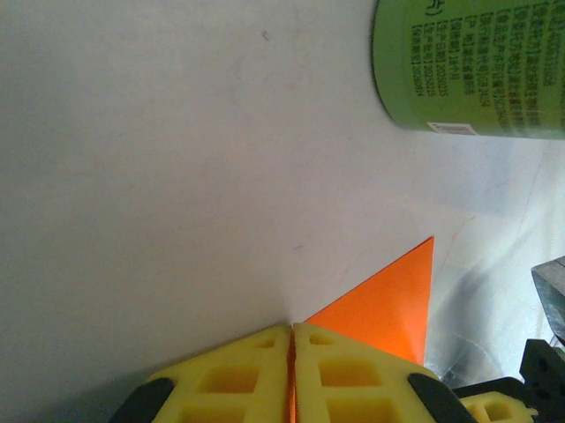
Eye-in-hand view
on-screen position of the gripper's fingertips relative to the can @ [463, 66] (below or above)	below
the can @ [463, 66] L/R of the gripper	right
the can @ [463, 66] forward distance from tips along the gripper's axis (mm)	12
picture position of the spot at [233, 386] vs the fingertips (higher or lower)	lower
